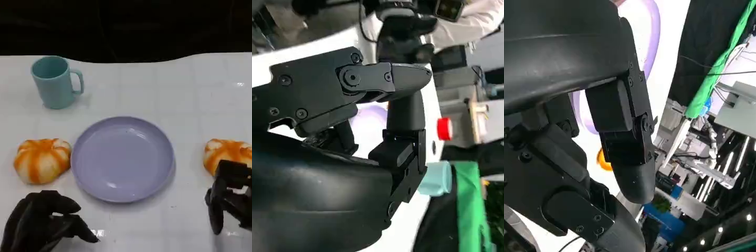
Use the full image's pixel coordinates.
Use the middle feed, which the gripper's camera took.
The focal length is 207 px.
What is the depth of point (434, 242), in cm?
89.8
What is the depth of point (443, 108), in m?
1.878
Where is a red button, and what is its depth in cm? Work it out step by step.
Position in the image: (444, 128)
Edges: (443, 117), (445, 140)
Size in pixels = √((445 - 443)² + (140 - 117)²) = 23 px
Real size ≈ 9.3 cm
Distance from the camera = focal length · real size / size in pixels = 207 · 9.3 / 23 = 83.7 cm
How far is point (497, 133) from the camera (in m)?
1.976
